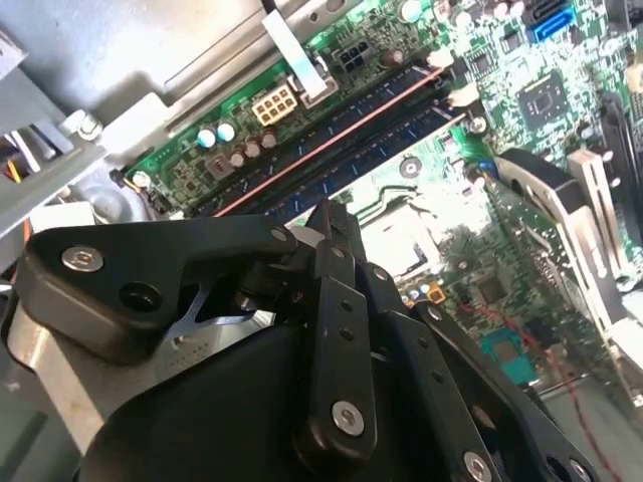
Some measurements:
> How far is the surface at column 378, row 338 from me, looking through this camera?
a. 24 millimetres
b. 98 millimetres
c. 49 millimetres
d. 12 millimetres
b. 98 millimetres
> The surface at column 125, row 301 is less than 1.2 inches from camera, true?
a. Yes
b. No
b. No
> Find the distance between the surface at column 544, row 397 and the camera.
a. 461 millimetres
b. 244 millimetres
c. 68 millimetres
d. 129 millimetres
b. 244 millimetres
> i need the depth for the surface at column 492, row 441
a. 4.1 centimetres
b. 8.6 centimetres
b. 8.6 centimetres
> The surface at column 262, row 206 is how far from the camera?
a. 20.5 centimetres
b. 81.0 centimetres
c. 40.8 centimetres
a. 20.5 centimetres
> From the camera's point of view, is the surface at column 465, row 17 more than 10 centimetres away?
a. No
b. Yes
b. Yes
